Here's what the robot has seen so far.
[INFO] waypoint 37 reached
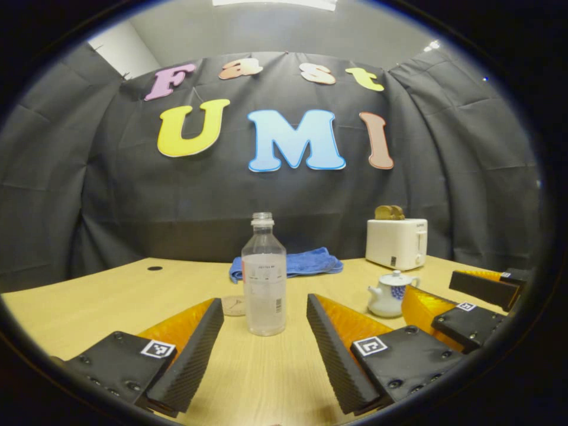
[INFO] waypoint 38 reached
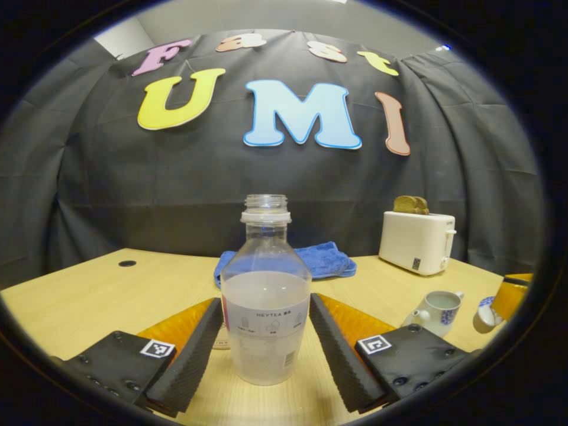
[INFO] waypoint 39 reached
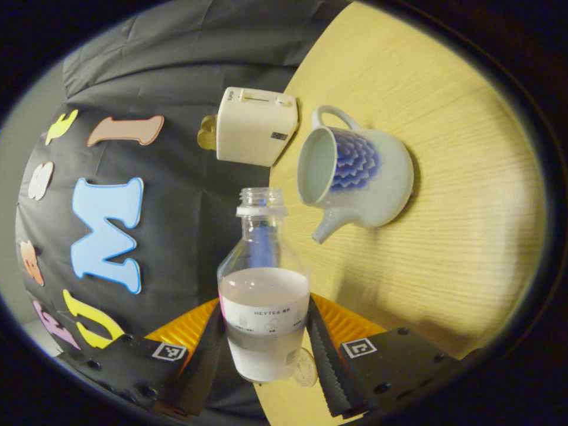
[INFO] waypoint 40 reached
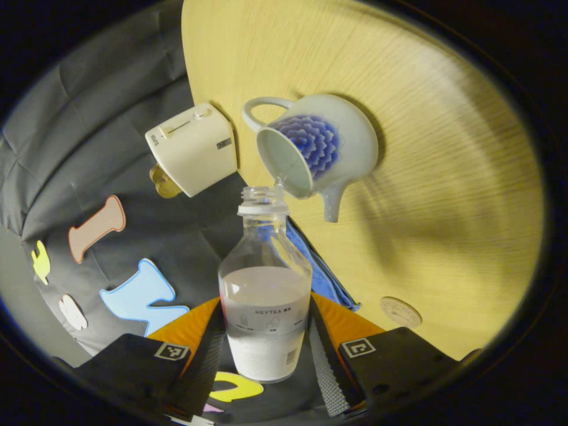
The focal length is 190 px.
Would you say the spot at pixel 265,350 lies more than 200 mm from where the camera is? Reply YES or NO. NO.
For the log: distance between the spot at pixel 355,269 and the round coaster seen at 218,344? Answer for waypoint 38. 389 mm.
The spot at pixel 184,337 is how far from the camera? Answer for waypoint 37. 70 mm.
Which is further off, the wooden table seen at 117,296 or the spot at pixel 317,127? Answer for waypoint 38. The spot at pixel 317,127.
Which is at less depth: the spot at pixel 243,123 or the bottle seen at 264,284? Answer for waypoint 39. The bottle seen at 264,284.
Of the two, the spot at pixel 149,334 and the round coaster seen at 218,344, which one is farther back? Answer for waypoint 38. The round coaster seen at 218,344.
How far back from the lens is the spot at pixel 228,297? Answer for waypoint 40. 99 mm.
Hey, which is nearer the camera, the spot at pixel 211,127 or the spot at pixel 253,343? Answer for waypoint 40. The spot at pixel 253,343.
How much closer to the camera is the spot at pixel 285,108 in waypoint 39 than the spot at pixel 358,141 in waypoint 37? 411 mm.
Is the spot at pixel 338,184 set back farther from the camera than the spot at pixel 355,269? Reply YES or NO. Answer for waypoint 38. YES.
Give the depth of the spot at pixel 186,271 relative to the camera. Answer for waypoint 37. 553 mm.
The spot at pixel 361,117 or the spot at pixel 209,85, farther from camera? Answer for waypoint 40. The spot at pixel 209,85.
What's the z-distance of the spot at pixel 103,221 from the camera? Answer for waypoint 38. 477 mm.
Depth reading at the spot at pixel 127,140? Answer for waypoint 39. 381 mm.
